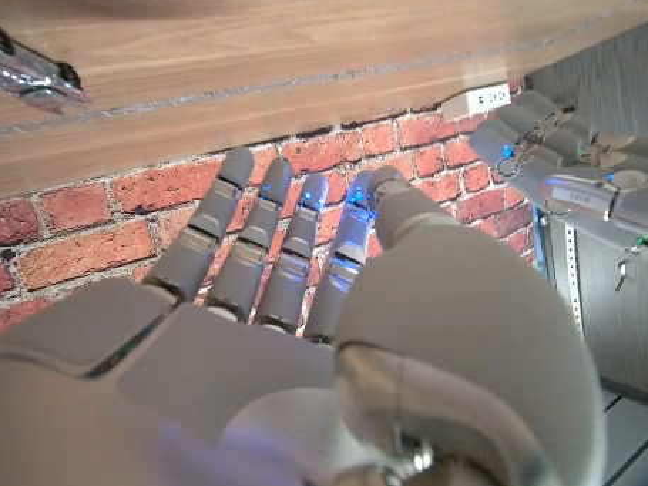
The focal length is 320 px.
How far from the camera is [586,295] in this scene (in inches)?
74.48

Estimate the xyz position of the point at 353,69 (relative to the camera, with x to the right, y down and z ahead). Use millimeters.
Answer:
(31, -174, 351)

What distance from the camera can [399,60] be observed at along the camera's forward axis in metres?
0.370

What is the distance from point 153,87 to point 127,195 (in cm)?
31.4

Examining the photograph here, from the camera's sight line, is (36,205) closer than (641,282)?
Yes

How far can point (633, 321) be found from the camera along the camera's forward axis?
1743mm

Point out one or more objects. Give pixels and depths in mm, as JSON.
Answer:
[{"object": "small silver toy car", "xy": [2, 64], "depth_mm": 141}]

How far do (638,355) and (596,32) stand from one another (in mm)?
1931

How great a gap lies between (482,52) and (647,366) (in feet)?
7.055

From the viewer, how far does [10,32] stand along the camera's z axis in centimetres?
14.3

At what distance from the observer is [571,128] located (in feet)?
0.644

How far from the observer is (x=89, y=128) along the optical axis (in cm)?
28.1

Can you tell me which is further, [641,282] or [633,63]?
[641,282]

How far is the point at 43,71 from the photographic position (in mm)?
161

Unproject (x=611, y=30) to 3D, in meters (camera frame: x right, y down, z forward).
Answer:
(0.481, -0.329, 0.577)

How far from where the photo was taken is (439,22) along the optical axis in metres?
0.299

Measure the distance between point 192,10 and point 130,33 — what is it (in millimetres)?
38

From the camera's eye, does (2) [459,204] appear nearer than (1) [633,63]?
Yes
